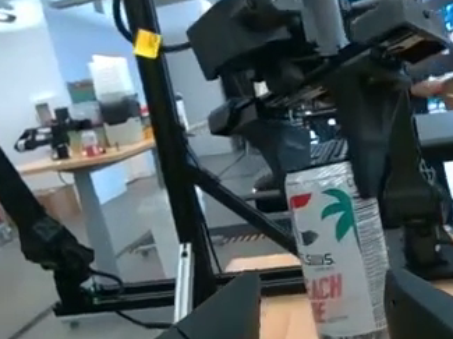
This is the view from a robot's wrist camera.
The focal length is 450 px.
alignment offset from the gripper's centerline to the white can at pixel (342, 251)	2.4 centimeters right, then 6.9 centimeters down.
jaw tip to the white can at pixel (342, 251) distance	17.1 centimeters.
